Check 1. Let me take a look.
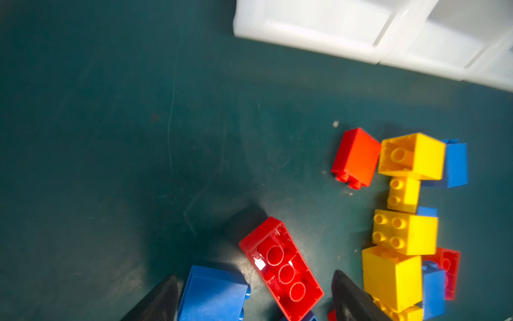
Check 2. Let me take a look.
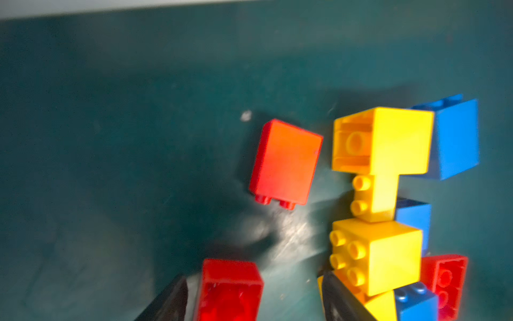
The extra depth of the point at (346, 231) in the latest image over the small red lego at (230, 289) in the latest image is 1.1 inches.
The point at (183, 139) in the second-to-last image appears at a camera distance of 4.7 inches.
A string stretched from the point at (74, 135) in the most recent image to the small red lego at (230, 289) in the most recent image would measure 4.0 inches.
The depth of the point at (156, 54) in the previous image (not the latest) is 4.5 inches.
